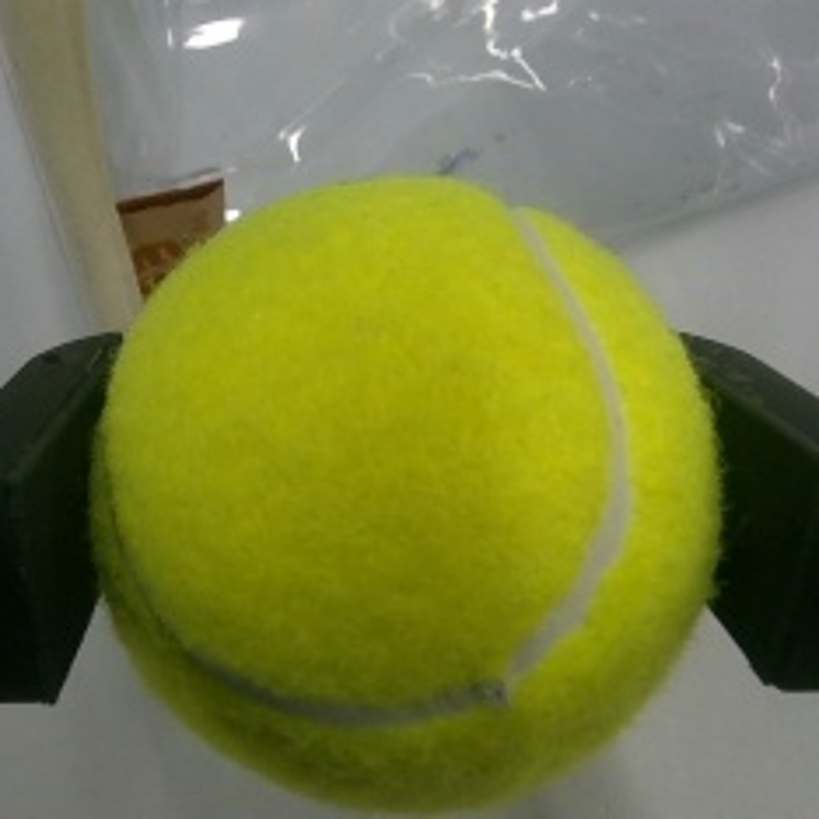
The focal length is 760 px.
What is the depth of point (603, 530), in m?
0.066
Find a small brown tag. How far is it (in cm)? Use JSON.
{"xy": [173, 218], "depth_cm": 11.7}
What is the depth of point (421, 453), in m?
0.066
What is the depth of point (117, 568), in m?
0.078
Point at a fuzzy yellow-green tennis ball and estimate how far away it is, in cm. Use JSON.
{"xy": [407, 488], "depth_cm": 6.6}
